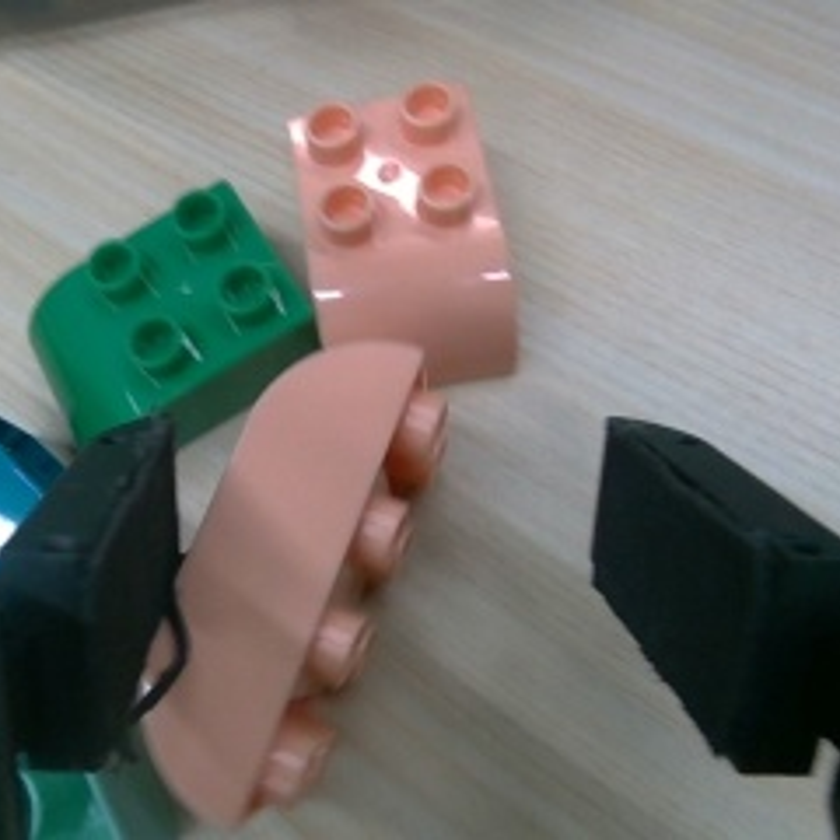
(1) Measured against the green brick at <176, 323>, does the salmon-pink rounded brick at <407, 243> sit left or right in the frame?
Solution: right
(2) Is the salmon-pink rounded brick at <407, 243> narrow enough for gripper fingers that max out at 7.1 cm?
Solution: yes
